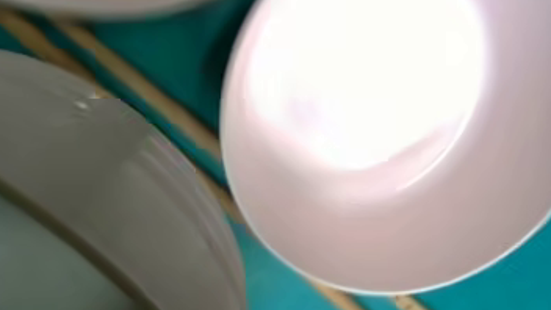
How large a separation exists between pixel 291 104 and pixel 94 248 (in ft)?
0.440

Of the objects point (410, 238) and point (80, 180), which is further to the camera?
point (410, 238)

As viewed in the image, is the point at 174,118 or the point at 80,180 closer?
the point at 80,180

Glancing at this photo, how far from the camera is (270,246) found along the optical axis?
0.151 meters

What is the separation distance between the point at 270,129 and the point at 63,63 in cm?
7.5

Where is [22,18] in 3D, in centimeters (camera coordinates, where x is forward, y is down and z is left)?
(16.4, -4.5, 8.3)

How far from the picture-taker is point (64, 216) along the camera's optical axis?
5.9cm

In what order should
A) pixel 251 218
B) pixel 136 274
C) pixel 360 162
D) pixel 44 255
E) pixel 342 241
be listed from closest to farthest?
pixel 136 274
pixel 44 255
pixel 251 218
pixel 342 241
pixel 360 162

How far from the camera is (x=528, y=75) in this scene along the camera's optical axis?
0.177 meters

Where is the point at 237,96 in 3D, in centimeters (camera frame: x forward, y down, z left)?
(14.9, -1.7, 1.1)

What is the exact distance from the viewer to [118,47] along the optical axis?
17.5 cm

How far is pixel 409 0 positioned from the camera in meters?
0.177

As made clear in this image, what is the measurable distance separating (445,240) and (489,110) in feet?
0.164

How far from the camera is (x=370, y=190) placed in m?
0.200

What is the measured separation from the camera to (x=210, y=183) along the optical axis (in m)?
0.194

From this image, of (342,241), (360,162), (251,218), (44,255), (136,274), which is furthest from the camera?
(360,162)

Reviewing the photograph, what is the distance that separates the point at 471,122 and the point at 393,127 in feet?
0.092

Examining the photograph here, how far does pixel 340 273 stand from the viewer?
0.167 m

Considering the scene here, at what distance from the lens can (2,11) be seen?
0.163 m

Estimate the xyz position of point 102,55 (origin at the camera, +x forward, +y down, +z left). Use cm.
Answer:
(17.3, -3.4, 5.9)

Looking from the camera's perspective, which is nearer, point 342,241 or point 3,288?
point 3,288

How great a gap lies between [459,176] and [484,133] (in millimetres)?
18

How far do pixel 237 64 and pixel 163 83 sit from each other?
0.052 meters
